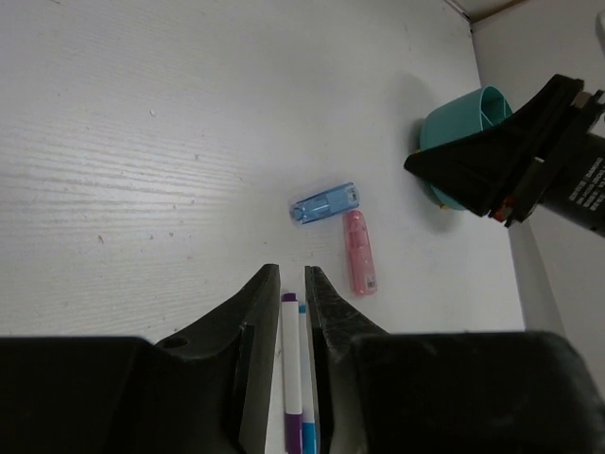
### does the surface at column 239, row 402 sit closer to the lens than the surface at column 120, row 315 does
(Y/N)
Y

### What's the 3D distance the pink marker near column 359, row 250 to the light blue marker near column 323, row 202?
6.4cm

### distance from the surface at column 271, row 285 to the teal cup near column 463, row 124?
39.1cm

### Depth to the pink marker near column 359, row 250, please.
36.6cm

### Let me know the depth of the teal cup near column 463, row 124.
42.8cm

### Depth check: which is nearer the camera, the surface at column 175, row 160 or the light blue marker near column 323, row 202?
The surface at column 175, row 160

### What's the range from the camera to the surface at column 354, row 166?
39.7cm

